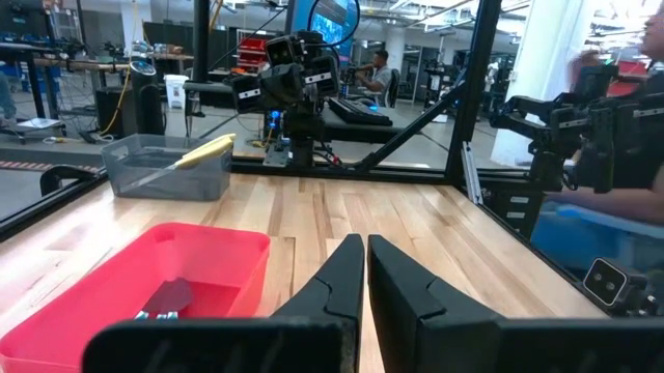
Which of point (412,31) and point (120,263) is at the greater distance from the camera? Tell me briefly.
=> Probably point (412,31).
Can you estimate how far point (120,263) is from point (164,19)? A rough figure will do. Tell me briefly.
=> Roughly 534 centimetres.
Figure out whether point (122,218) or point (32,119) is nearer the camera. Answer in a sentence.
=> Pretty sure it's point (122,218).
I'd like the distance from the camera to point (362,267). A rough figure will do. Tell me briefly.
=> Roughly 8 centimetres.
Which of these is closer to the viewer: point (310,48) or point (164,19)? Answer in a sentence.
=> The nearer one is point (310,48).
